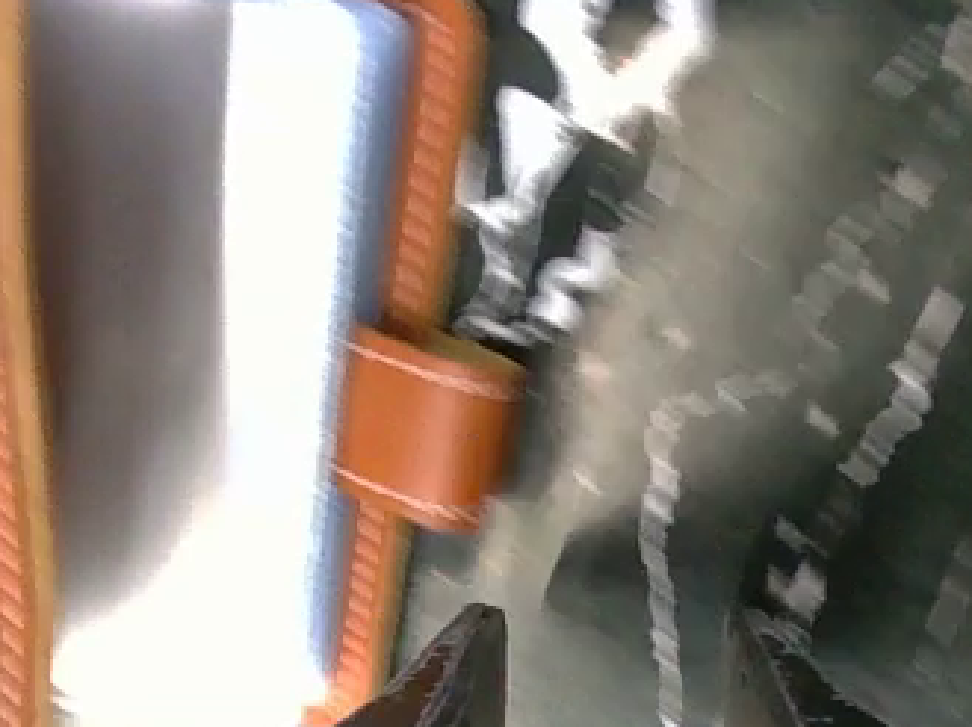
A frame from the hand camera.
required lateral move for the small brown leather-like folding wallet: left
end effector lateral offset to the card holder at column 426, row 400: 0.023 m to the left
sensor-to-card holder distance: 0.141 m
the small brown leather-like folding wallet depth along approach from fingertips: 0.017 m
